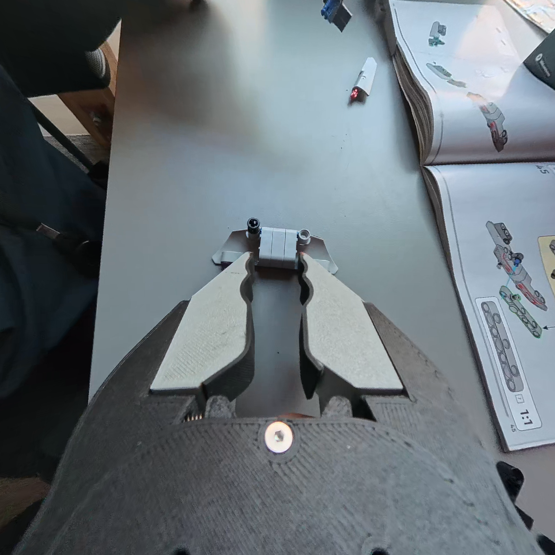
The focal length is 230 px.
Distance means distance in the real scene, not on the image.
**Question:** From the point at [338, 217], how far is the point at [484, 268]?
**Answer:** Just about 108mm.

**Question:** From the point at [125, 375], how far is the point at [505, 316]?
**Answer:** Just about 215mm.

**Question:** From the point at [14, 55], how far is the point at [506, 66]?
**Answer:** Just about 465mm.

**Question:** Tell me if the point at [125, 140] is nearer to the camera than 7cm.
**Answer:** No.

